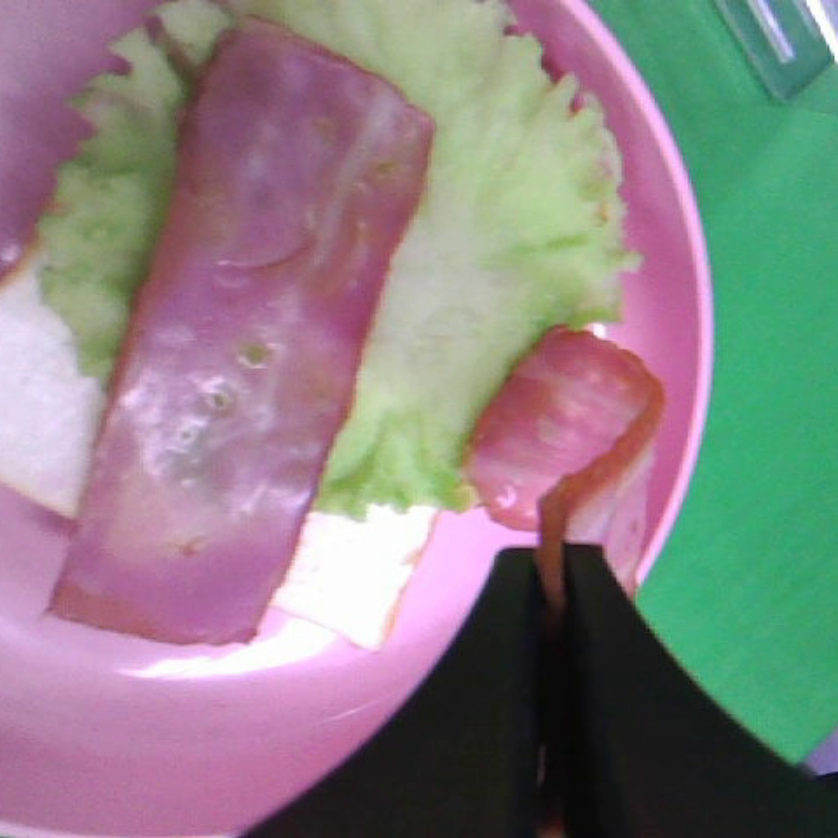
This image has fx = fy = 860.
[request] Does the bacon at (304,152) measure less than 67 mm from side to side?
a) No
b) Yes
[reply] b) Yes
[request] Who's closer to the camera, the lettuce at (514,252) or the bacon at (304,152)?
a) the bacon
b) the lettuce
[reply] a) the bacon
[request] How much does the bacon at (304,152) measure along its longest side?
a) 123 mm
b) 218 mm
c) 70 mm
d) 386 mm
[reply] a) 123 mm
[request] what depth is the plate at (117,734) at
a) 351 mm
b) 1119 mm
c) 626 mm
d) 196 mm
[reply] d) 196 mm
